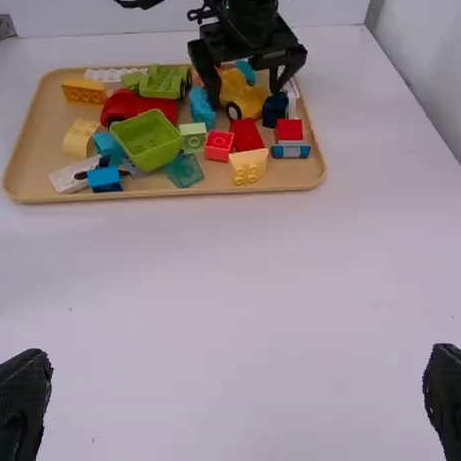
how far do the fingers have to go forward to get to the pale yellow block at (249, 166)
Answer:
Approx. 36.6 centimetres.
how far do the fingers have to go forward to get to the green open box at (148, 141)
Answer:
Approx. 40.1 centimetres.
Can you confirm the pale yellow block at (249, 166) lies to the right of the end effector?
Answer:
Yes.
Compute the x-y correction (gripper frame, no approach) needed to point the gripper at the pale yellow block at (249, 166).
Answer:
Right by 1.0 centimetres and down by 6.4 centimetres.
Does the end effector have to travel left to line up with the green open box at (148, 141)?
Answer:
Yes.
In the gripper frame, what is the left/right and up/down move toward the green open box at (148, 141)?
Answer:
Left by 11.1 centimetres and down by 4.4 centimetres.
